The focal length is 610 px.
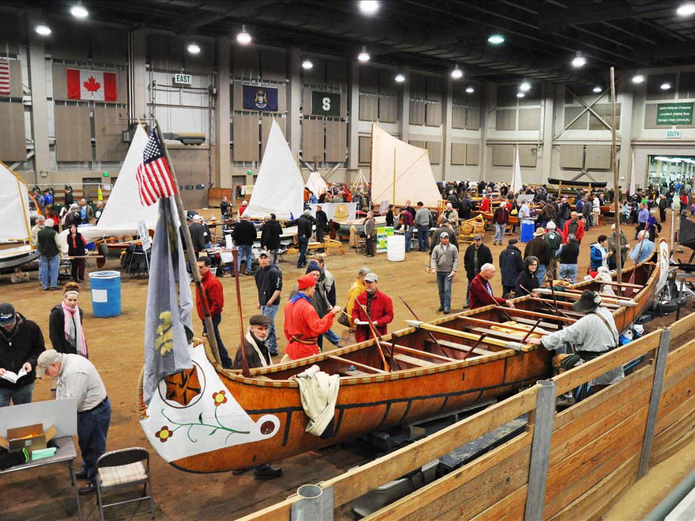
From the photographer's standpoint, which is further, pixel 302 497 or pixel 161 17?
pixel 161 17

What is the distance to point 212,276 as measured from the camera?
9.57 m

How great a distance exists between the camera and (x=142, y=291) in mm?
15106

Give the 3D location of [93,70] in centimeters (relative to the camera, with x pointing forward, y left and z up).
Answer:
(3026, 1251, 936)

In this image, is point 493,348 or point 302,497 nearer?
point 302,497

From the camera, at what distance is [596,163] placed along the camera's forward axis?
45018 millimetres

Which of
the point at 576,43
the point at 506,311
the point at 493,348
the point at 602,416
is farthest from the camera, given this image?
the point at 576,43

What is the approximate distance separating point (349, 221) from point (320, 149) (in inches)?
664

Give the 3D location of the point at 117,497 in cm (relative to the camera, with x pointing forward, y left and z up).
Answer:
(602, 226, -233)

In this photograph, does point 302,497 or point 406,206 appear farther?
point 406,206

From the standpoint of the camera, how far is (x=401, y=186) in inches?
907

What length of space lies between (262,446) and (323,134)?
115ft

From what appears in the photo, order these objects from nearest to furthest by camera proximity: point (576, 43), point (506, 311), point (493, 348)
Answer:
point (493, 348) → point (506, 311) → point (576, 43)

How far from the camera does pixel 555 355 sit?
762 cm

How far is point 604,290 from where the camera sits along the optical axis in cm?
1117

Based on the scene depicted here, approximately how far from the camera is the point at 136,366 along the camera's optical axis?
31.8 feet

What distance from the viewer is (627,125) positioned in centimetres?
4315

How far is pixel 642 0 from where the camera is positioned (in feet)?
74.3

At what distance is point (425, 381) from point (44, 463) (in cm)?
364

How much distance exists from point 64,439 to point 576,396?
5.03 meters

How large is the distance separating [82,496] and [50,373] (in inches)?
51.7

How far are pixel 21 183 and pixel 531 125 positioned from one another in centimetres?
4108

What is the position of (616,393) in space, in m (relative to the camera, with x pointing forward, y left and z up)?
(5.36, -2.38, -1.18)
